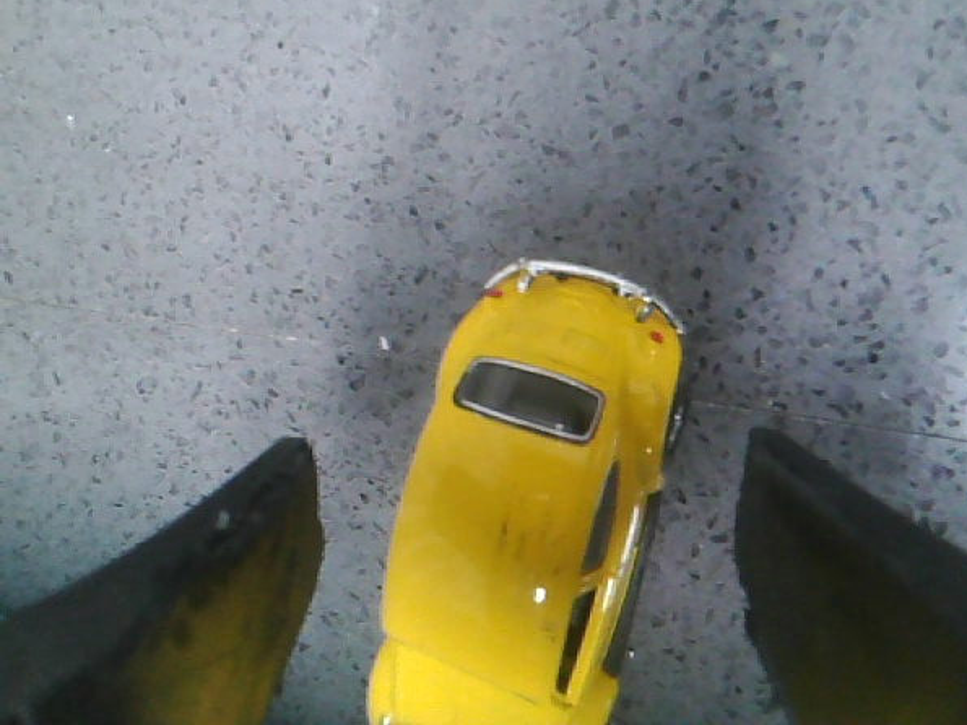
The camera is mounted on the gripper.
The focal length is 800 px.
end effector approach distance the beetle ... 0.4 inches
